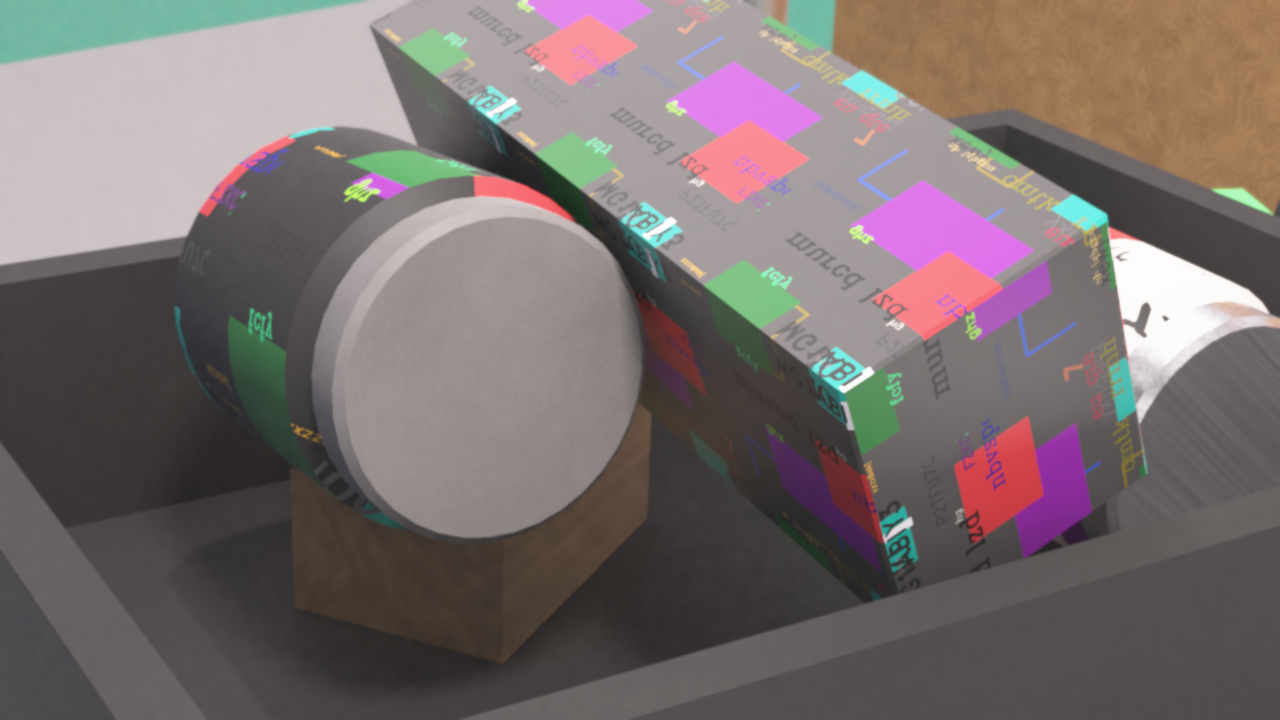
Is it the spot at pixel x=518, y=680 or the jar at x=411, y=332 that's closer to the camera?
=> jar at x=411, y=332
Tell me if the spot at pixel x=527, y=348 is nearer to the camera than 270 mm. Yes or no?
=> No
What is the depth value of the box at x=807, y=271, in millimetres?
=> 431
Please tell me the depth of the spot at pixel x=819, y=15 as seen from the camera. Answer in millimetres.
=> 3743
